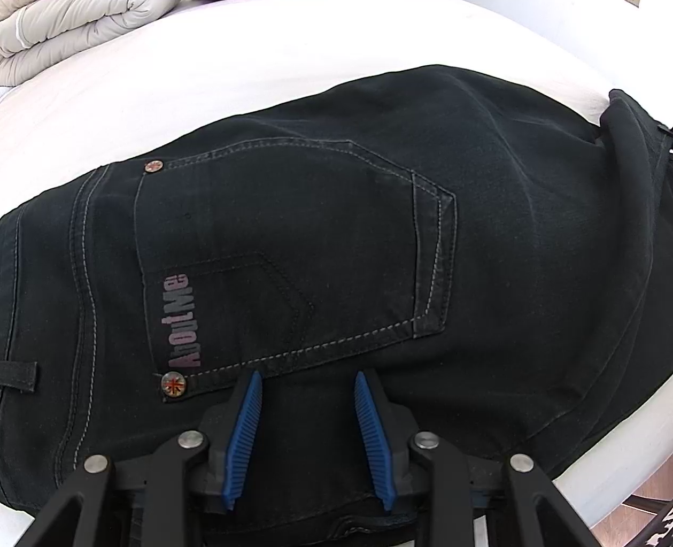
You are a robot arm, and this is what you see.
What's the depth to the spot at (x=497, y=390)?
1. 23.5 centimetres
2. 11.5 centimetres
2
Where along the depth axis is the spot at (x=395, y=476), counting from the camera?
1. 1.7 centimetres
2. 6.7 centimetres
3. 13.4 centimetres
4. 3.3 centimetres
2
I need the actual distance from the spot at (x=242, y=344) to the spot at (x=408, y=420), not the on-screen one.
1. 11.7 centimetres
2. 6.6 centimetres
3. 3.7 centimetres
2
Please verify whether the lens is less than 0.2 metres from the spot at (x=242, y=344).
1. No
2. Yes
2
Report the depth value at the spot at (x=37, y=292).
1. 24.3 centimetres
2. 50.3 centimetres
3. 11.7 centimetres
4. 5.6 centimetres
3
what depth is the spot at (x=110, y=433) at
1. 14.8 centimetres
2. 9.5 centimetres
2
